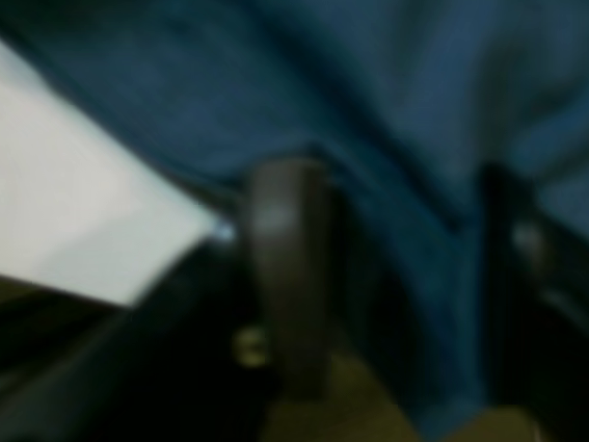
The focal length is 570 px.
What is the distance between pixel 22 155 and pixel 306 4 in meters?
0.062

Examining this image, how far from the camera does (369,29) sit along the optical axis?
0.312 feet

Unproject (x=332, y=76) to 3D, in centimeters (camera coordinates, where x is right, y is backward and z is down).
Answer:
(0.7, -9.8, -2.4)

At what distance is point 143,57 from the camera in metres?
0.105

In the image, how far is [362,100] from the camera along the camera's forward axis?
9.6cm

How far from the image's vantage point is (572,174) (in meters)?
0.093

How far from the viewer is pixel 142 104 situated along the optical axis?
0.343 ft

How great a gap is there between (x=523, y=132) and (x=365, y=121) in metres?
0.027

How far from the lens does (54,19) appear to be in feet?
0.344

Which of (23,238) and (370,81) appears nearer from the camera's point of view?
(370,81)

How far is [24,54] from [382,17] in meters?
0.060

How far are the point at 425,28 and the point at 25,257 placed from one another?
87 millimetres

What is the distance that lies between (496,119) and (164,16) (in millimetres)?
59

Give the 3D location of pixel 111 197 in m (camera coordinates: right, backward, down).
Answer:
(-0.034, -0.117, -0.004)

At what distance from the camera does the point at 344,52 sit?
0.314 ft

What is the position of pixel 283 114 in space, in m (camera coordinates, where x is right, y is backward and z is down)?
(-0.001, -0.101, -0.018)

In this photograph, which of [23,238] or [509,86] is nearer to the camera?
[509,86]

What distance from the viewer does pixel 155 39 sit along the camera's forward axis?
0.342ft

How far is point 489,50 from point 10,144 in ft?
0.296

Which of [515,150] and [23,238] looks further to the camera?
[23,238]

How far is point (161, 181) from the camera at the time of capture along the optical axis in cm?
11.3
